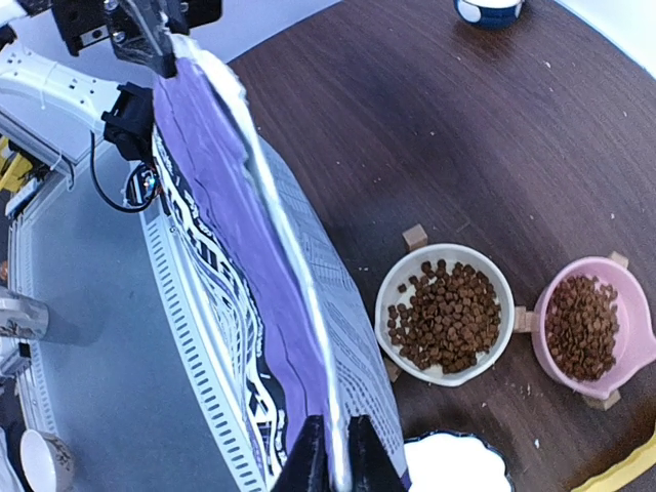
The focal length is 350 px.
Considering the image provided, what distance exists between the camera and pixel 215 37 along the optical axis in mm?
555

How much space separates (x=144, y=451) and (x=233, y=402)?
0.559 feet

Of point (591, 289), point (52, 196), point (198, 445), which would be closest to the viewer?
point (591, 289)

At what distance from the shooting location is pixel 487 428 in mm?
292

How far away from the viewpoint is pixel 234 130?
8.8cm

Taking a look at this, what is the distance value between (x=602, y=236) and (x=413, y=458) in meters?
0.32

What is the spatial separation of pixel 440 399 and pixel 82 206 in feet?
2.17

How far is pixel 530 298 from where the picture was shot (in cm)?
32.4

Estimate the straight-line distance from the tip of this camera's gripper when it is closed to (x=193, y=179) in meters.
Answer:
0.11

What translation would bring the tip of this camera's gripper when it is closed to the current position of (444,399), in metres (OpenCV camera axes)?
(0.110, 0.101, 0.222)

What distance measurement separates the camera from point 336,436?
71 mm

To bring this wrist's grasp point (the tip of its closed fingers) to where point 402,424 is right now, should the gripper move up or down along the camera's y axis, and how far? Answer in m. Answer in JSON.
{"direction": "down", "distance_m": 0.128}

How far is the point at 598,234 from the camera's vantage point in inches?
12.70

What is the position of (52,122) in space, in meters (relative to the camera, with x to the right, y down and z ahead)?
(-0.544, -0.236, 0.494)

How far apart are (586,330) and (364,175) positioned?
0.994ft

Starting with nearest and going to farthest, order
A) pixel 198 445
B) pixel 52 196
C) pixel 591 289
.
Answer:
pixel 591 289, pixel 198 445, pixel 52 196

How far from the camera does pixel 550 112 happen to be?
1.260ft

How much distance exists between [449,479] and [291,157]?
0.42 metres

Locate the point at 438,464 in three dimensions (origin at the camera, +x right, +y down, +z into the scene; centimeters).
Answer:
(9.8, 20.5, 26.9)

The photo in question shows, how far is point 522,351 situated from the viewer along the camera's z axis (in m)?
0.31

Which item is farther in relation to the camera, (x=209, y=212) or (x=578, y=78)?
(x=578, y=78)

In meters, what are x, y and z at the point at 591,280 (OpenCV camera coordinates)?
(0.265, 0.037, 0.288)

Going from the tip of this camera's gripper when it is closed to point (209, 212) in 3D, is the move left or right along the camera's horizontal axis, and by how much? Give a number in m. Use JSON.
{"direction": "left", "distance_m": 0.053}

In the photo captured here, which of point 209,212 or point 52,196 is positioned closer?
point 209,212

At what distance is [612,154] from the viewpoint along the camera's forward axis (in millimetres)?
345

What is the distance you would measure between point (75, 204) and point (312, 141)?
1.601 feet

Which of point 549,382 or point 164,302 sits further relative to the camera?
point 164,302
